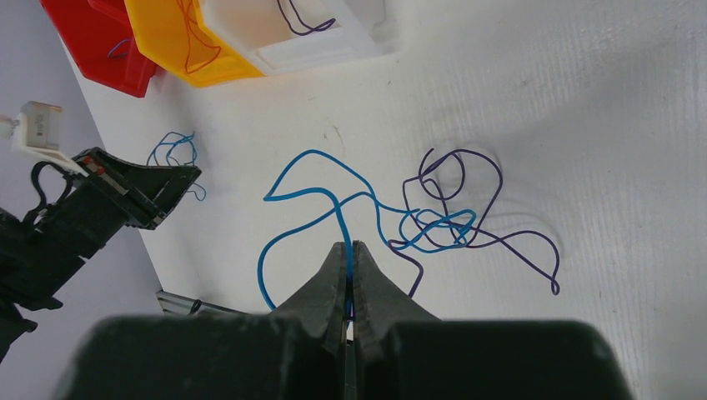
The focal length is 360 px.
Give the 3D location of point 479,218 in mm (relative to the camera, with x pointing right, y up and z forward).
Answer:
(98, -16, 271)

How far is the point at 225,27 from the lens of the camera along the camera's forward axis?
27.4 centimetres

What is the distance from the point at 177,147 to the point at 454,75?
427 mm

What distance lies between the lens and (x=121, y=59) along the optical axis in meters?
0.480

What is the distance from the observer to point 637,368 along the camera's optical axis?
238mm

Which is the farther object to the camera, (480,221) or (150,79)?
(150,79)

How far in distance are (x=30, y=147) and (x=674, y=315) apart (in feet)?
1.662

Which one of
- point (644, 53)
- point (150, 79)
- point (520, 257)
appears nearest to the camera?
point (644, 53)

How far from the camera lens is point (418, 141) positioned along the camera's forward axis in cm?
28.2

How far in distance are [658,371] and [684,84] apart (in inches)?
7.16

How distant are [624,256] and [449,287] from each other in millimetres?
130

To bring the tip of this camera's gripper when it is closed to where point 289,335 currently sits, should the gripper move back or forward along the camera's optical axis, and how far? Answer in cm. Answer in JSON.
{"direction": "back", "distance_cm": 11.7}

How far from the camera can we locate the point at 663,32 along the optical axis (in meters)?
0.178

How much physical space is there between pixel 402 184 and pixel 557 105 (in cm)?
12.9

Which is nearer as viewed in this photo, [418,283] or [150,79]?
[418,283]

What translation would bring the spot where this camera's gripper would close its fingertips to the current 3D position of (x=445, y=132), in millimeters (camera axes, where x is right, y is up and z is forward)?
(72, 66, 116)

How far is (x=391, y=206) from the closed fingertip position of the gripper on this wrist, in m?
0.175

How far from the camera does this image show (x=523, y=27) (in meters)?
0.214

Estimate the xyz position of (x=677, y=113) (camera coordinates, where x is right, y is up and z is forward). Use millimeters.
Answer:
(170, 43, 184)

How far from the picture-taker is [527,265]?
26.1cm

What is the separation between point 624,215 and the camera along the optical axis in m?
0.213

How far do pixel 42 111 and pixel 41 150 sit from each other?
0.116ft

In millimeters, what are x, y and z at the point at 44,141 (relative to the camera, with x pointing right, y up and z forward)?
(-279, 51, 329)

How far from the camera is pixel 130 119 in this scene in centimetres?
59.2

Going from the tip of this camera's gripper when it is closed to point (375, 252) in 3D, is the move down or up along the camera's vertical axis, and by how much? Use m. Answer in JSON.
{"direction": "down", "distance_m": 0.036}

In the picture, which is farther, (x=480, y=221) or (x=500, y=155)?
(x=480, y=221)

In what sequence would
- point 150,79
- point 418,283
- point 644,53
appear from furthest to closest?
point 150,79 → point 418,283 → point 644,53
